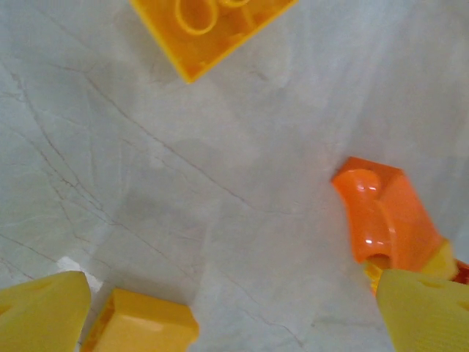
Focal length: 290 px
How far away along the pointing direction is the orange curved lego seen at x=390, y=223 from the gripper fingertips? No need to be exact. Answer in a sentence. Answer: Along the gripper's pointing direction, the orange curved lego seen at x=390, y=223 lies ahead of the fingertips by 5 cm.
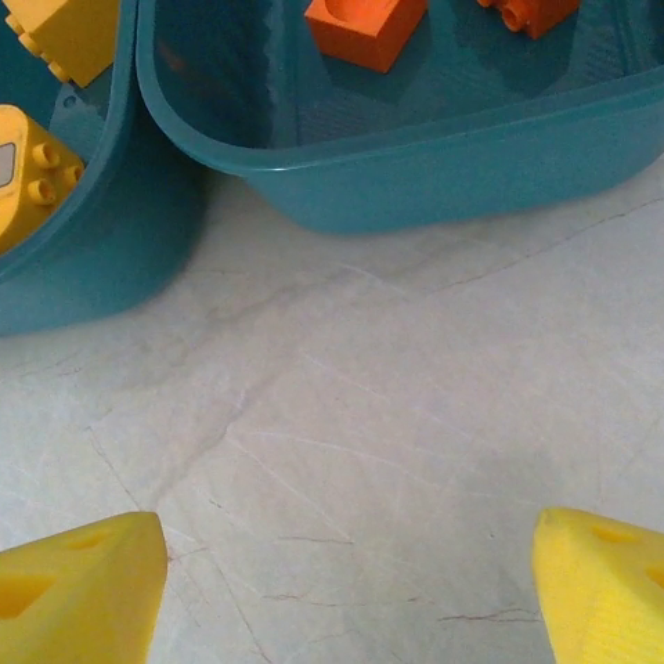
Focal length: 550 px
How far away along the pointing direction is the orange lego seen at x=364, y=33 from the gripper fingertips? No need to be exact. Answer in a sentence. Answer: Along the gripper's pointing direction, the orange lego seen at x=364, y=33 lies ahead of the fingertips by 15 cm.
